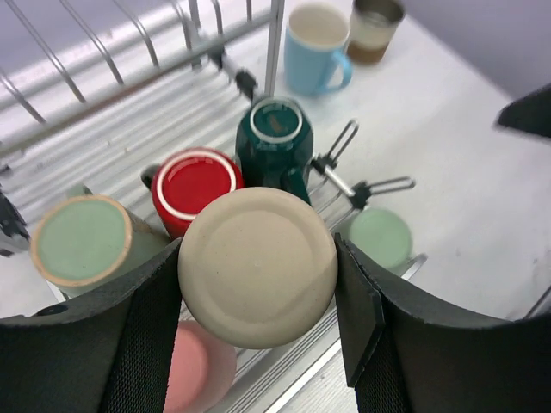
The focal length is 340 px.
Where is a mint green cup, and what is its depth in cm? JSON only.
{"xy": [89, 241], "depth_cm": 25.1}
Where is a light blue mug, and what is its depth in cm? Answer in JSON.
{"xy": [318, 29], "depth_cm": 46.3}
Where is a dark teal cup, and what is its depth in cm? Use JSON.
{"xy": [274, 142], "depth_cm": 29.1}
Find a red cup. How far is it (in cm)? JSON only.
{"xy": [195, 175], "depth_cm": 30.4}
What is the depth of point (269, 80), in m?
0.362
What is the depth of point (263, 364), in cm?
36.7
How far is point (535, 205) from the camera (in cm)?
47.7
